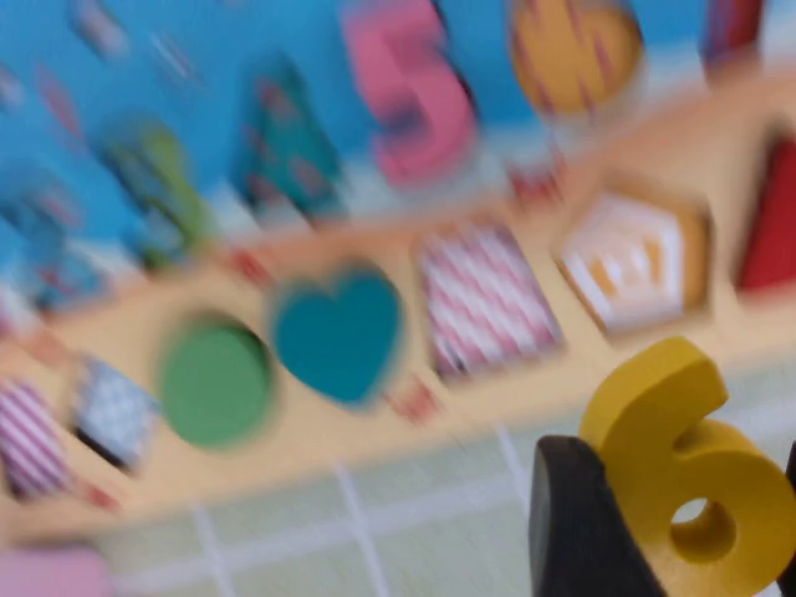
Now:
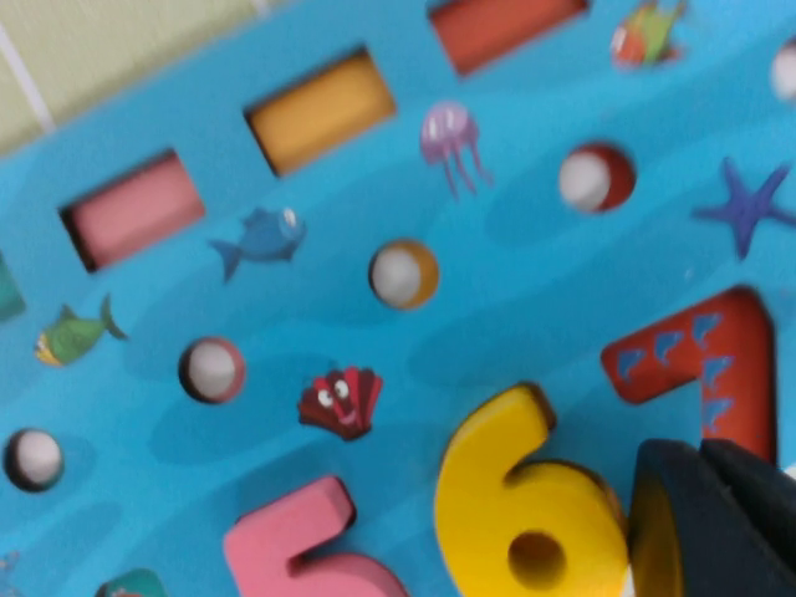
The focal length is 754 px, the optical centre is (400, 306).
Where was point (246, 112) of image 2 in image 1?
out of view
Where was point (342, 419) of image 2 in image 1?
out of view
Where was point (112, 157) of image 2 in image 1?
out of view
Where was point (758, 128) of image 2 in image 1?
out of view
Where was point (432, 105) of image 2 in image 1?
out of view
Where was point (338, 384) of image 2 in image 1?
out of view
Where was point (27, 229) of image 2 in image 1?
out of view
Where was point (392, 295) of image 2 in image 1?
out of view
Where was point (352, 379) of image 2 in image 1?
out of view
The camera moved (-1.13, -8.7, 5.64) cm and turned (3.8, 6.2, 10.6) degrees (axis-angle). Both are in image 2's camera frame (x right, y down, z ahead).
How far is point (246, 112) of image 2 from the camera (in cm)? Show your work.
Same point in image 1: out of view, so can't triangulate
Depth ≈ 13.8 cm
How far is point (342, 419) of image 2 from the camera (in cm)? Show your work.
Same point in image 1: out of view, so can't triangulate
Depth ≈ 13.5 cm
